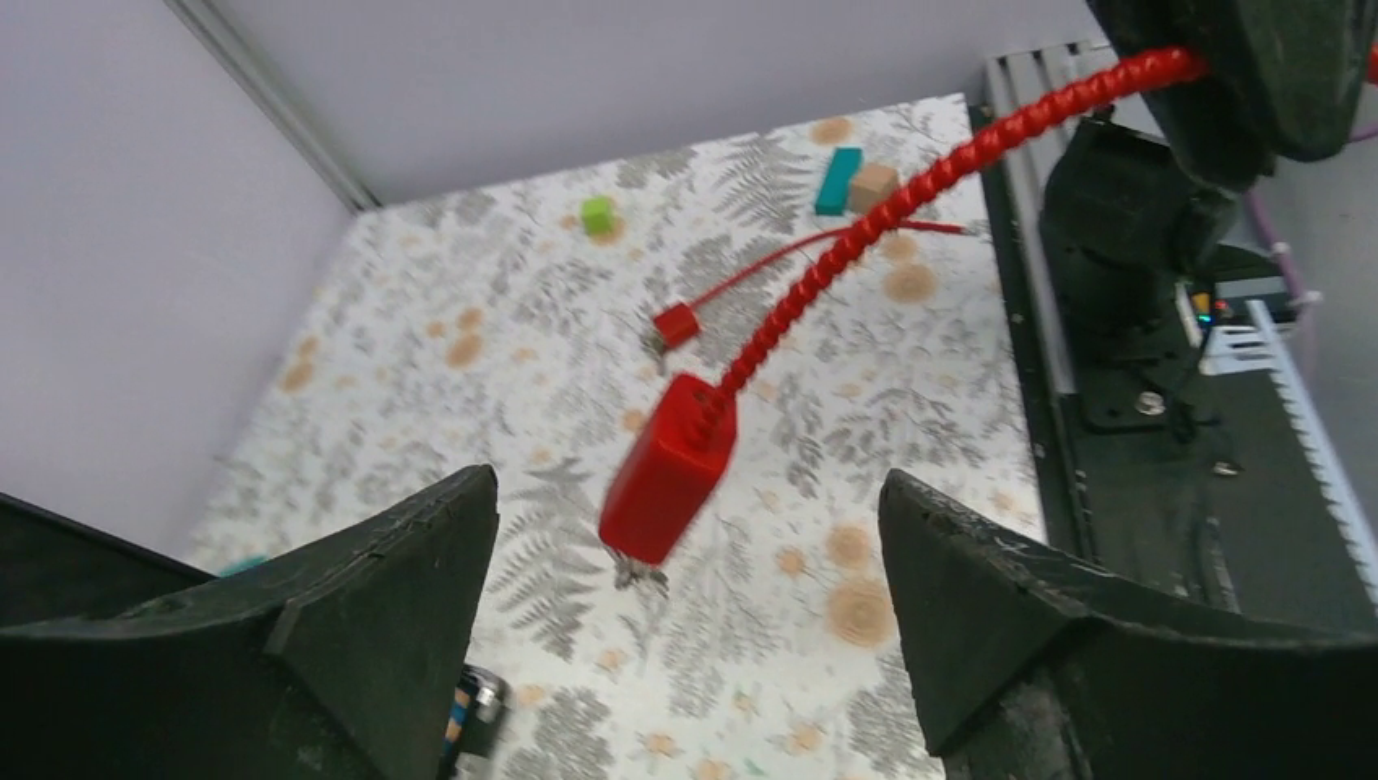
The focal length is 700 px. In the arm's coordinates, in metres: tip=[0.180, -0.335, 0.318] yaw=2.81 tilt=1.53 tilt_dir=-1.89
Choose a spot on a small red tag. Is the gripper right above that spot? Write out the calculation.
Small red tag: pixel (671, 472)
Going straight down, the gripper lands at: (682, 485)
Gap right in the picture ≈ 0.000 m
Gap up in the picture ≈ 0.000 m
Picture right, in the arm's axes = (cos(yaw), sin(yaw)) = (cos(2.81), sin(2.81)) = (-0.946, 0.326)
Picture up, in the arm's axes = (-sin(yaw), cos(yaw)) = (-0.326, -0.946)
Move = gap right × picture right + gap up × picture up = 0.000 × (-0.946, 0.326) + 0.000 × (-0.326, -0.946) = (0.000, 0.000) m
Goal = tip + move = (0.180, -0.335) + (0.000, 0.000) = (0.180, -0.335) m
Distance to move = √(0.000² + 0.000²) = 0.000 m
Lined up (within 0.02 m)? 0.000 < 0.02, so yes
